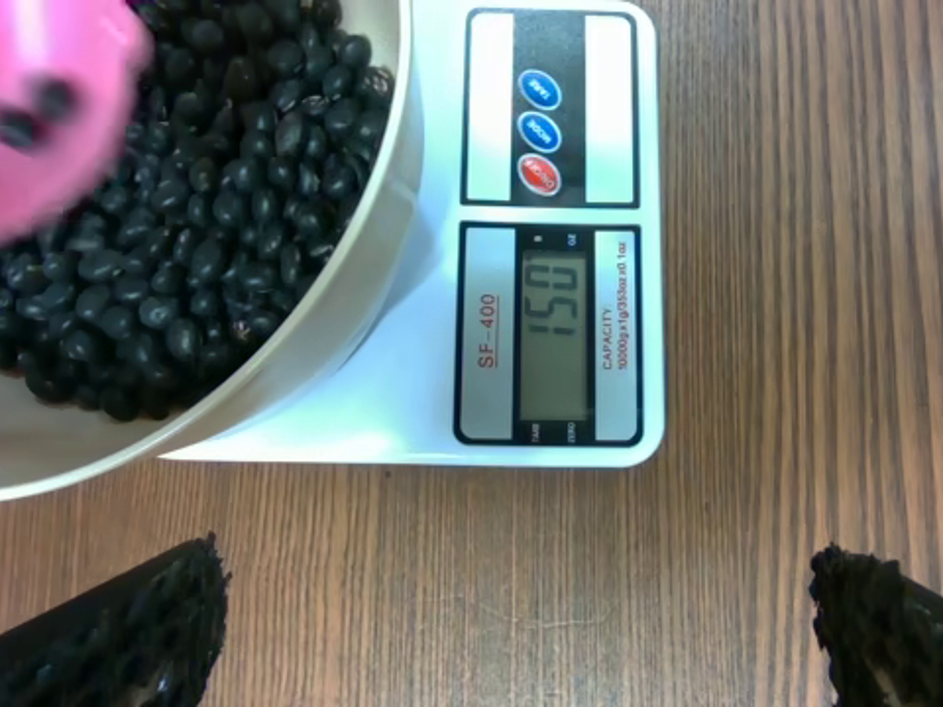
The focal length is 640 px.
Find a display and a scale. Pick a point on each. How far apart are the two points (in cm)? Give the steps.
Display: pixel (554, 268), depth ≈ 19.5 cm
Scale: pixel (501, 374), depth ≈ 19.0 cm
Difference across the image ≈ 3.6 cm
Depth difference = 19.5 - 19.0 = 0.5 cm
Straight-line distance = sqrt(difference across the image^2 + depth difference^2) = sqrt(3.6^2 + 0.5^2) = 3.6 cm
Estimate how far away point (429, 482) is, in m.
0.208
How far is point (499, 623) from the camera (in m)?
0.200
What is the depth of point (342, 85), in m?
0.168
